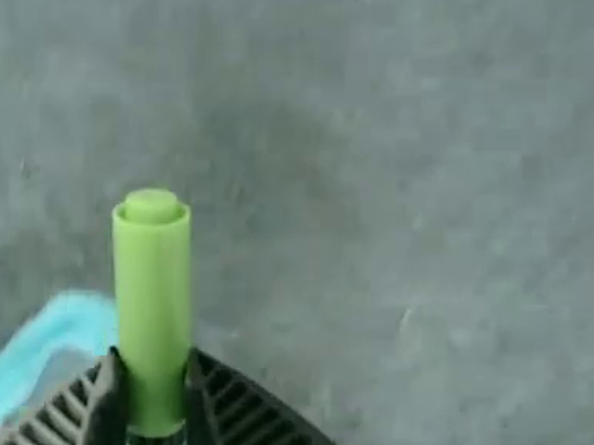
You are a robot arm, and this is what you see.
<question>If you measured from the camera, how much farther would the spot at <366, 431> be than the green cap near <153, 272>?
[1] 7 cm
[2] 15 cm</question>
<answer>2</answer>
<question>What's the z-distance of the spot at <340, 316> from the camera?
[1] 27 cm
[2] 13 cm</question>
<answer>1</answer>
<question>The spot at <443, 7> or the spot at <242, 364>: which one is nearer the camera?
[1] the spot at <242, 364>
[2] the spot at <443, 7></question>
<answer>1</answer>
